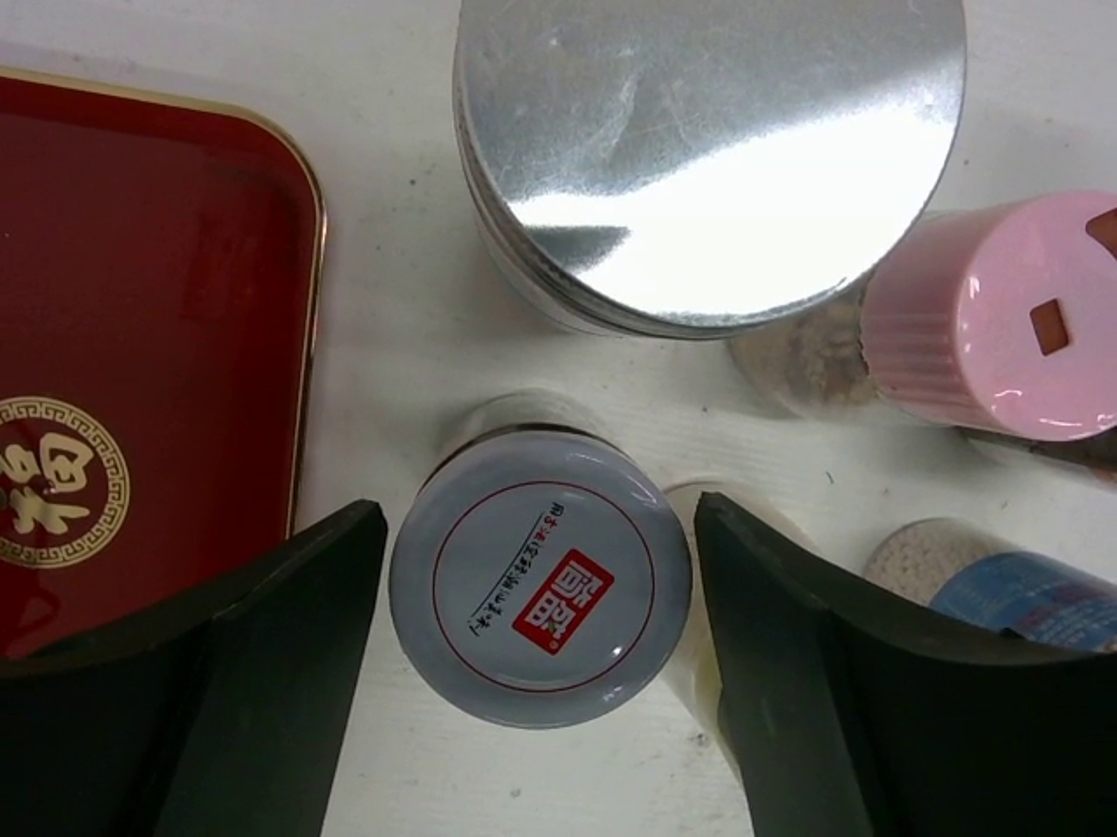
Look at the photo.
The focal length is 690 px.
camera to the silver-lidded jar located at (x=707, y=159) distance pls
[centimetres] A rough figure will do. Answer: approx. 7 centimeters
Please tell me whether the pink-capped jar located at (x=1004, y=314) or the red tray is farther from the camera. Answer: the red tray
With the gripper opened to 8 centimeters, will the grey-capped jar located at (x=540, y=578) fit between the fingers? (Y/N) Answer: Y
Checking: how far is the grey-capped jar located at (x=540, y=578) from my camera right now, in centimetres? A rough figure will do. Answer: approx. 14 centimeters
